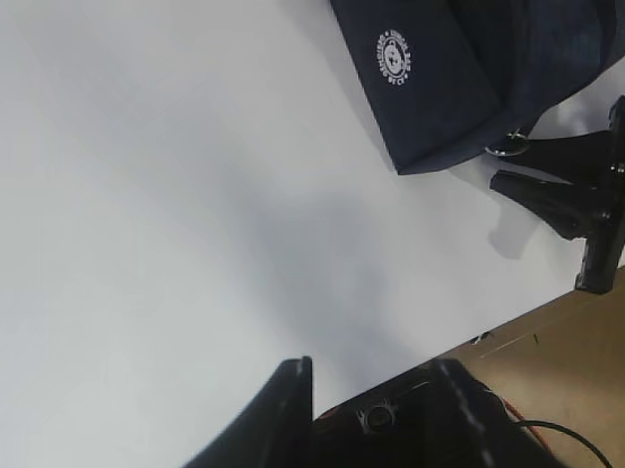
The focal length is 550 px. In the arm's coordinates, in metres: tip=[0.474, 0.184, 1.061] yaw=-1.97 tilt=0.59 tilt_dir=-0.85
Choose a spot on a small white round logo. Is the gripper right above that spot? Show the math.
Small white round logo: at (392, 50)
Going straight down, the gripper lands at: (251, 357)
Offset right in the image ≈ 0.080 m
Offset up in the image ≈ 0.206 m
Image right, in the arm's axes = (cos(yaw), sin(yaw)) = (cos(-1.97), sin(-1.97)) = (-0.389, -0.921)
Image up, in the arm's axes = (-sin(yaw), cos(yaw)) = (0.921, -0.389)
Move = offset right × image right + offset up × image up = 0.080 × (-0.389, -0.921) + 0.206 × (0.921, -0.389) = (0.159, -0.154) m
New position = tip + move = (0.474, 0.184) + (0.159, -0.154) = (0.633, 0.030) m
Distance to move = √(0.159² + (-0.154)²) = 0.221 m
Lined up (within 0.02 m)? 0.221 ≥ 0.02, so no
